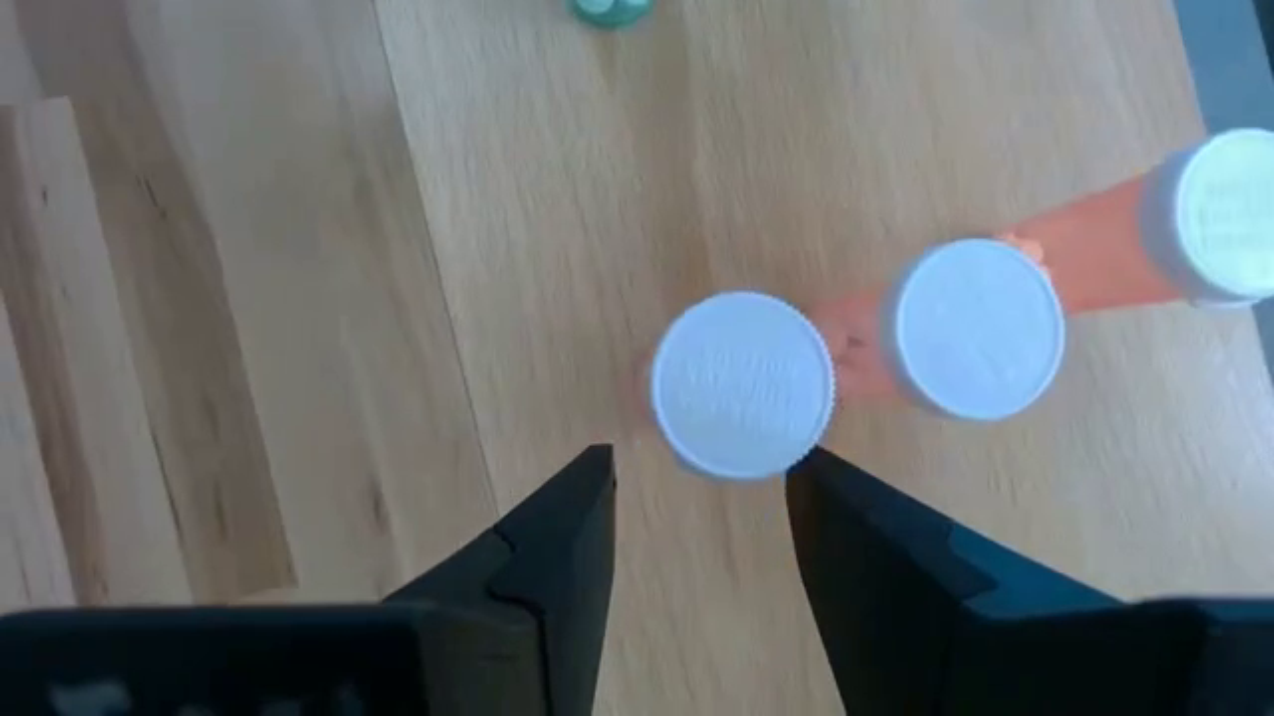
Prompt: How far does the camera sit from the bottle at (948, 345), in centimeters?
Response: I'd estimate 9.3 centimeters.

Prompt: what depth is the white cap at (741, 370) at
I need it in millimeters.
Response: The depth is 90 millimeters.

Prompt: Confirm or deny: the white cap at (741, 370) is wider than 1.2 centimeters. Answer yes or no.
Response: Yes.

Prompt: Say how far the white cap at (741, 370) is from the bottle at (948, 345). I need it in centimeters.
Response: Roughly 3.1 centimeters in a straight line.

